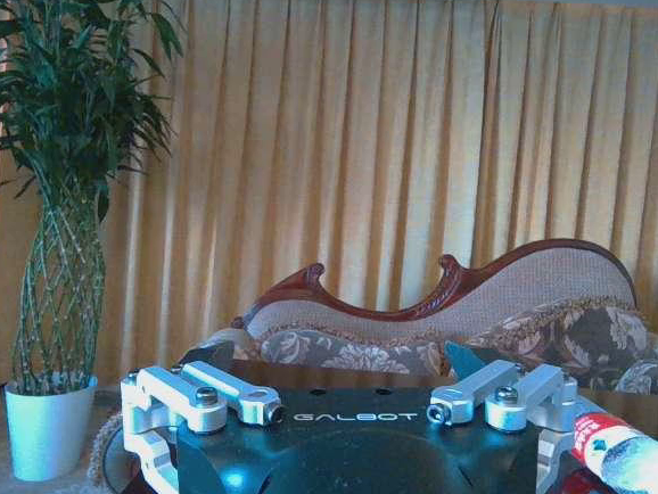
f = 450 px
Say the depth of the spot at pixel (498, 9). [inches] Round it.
96 in.
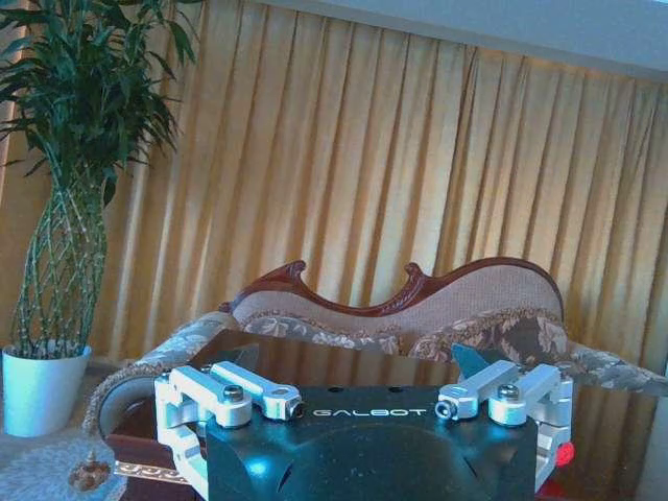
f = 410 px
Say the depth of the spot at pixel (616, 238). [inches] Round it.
106 in.
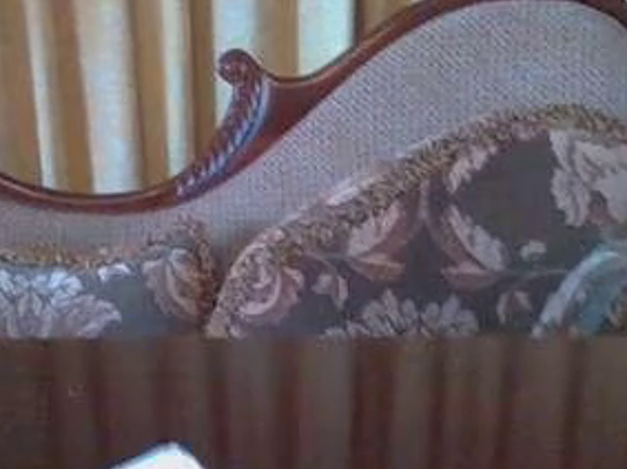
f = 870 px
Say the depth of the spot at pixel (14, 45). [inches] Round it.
87 in.
